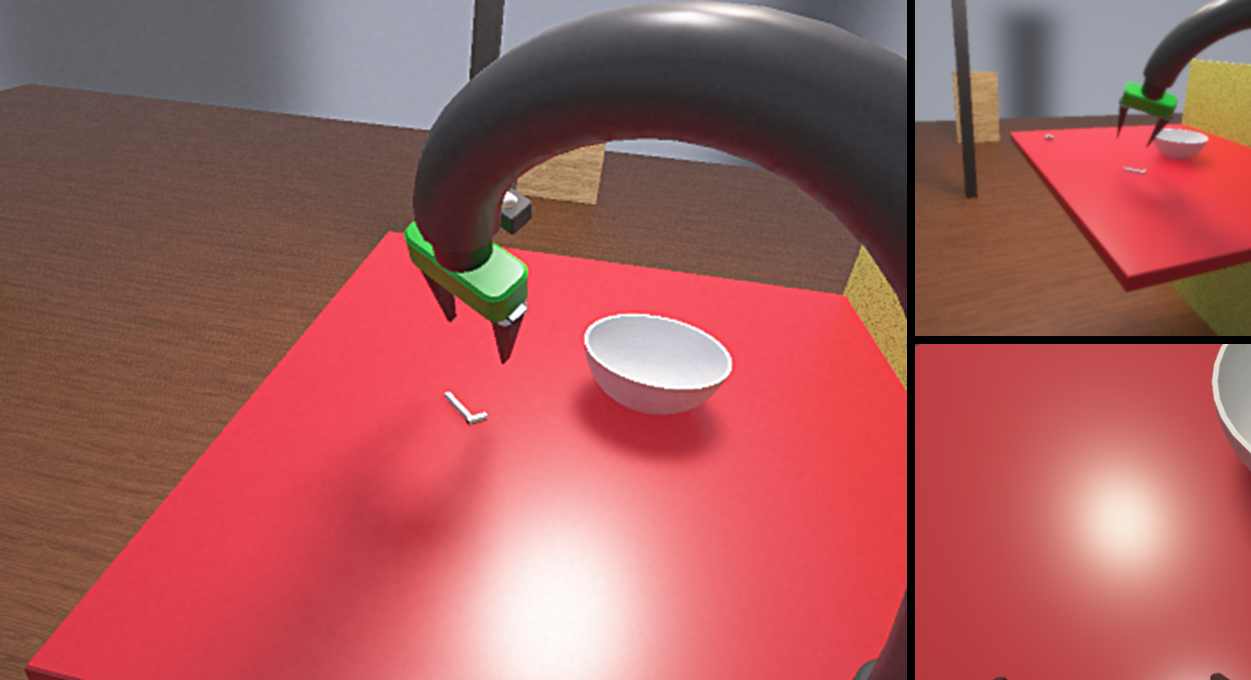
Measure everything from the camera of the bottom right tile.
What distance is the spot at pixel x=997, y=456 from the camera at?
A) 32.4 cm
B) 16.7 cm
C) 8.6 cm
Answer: A) 32.4 cm
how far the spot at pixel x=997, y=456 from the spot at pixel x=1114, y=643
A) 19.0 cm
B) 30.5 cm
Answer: A) 19.0 cm
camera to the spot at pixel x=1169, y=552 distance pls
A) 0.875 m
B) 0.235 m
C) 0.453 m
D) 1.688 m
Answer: B) 0.235 m
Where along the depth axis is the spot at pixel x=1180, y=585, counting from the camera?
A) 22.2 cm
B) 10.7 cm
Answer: A) 22.2 cm
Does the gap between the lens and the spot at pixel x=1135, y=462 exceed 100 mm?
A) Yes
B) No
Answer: A) Yes
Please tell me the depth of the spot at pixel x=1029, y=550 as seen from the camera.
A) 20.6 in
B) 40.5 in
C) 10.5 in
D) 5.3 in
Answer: C) 10.5 in
